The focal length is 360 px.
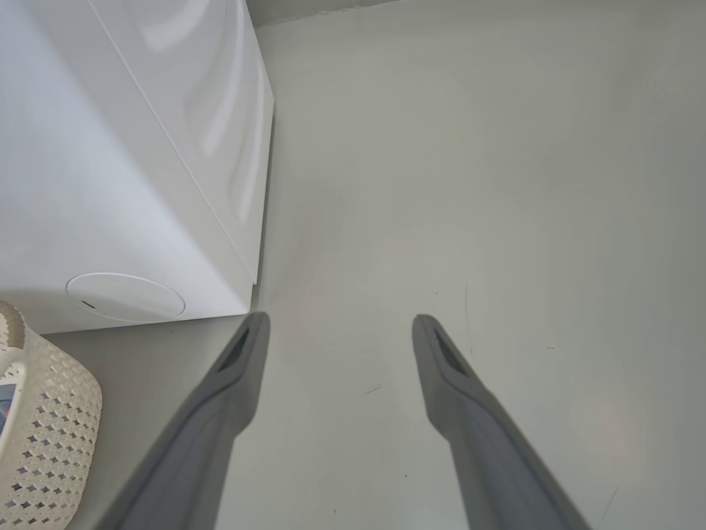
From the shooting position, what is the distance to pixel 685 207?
0.400 meters

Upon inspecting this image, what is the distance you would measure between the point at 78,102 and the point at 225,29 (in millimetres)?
266

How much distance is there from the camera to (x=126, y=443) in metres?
0.339

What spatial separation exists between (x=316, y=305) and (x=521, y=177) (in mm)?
294

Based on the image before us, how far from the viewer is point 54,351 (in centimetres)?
30.8

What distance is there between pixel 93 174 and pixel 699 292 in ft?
1.674

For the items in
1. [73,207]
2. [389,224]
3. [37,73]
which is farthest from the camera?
[389,224]

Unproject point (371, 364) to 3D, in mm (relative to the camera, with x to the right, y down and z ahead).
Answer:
(18, 96, 352)

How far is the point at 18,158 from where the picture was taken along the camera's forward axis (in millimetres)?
190

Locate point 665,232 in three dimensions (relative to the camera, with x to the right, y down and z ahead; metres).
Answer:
(0.327, -0.034, 0.387)

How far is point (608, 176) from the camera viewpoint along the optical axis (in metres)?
0.436

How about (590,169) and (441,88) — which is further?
(441,88)

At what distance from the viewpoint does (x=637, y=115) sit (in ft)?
1.586

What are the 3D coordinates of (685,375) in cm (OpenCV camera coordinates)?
(28.2, 9.4, 31.3)

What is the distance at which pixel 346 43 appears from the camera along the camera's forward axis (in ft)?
2.216

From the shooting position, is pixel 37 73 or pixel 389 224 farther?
pixel 389 224

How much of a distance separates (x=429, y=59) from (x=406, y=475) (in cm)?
61.4

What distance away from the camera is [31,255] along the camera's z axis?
0.264 meters

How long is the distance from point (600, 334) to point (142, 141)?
40.4 centimetres

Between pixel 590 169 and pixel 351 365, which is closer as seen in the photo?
pixel 351 365

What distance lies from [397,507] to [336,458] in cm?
6.1

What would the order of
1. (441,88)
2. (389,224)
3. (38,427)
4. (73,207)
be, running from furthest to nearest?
(441,88) > (389,224) > (38,427) > (73,207)

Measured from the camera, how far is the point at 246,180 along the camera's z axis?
408 millimetres
